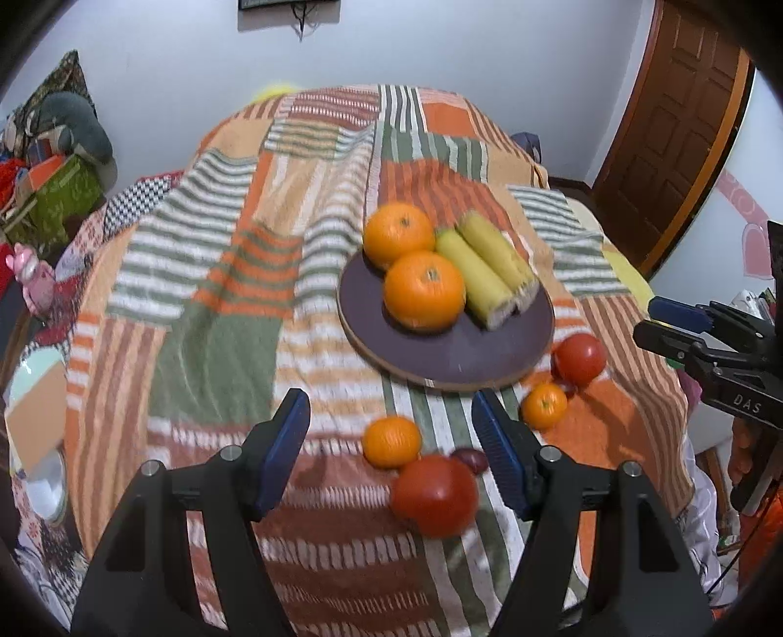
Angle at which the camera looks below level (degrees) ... 53
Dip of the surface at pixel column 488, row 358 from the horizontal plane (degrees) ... 20
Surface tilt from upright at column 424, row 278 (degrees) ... 76
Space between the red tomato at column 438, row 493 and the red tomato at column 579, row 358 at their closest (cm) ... 12.3
